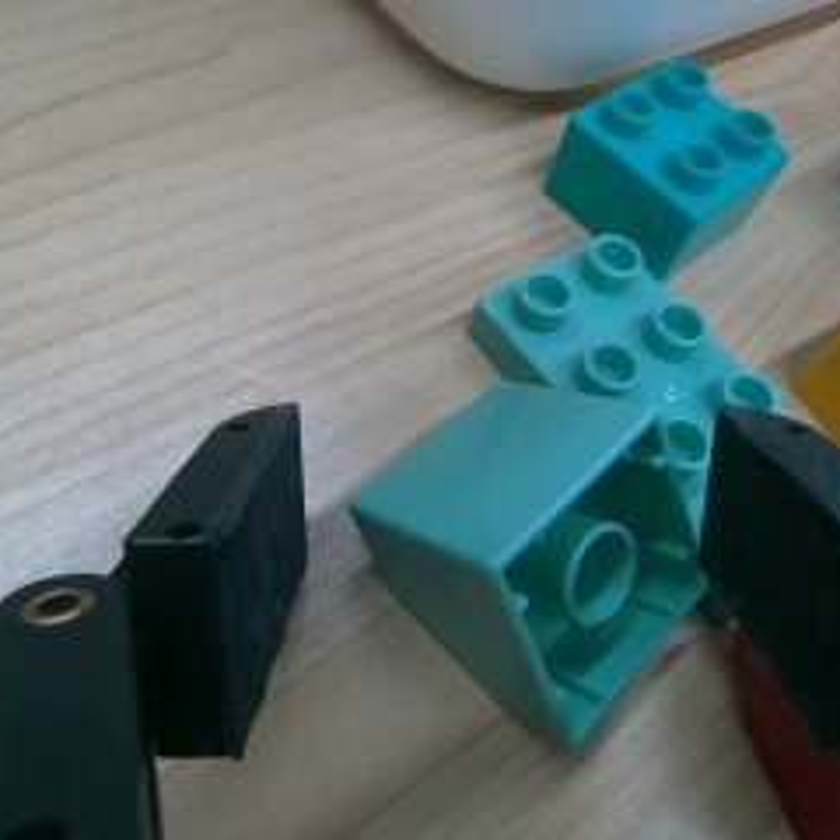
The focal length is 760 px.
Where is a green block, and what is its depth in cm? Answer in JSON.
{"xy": [484, 551], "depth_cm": 7.2}
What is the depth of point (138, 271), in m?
0.13
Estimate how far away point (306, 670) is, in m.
0.10
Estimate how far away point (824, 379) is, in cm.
13.3
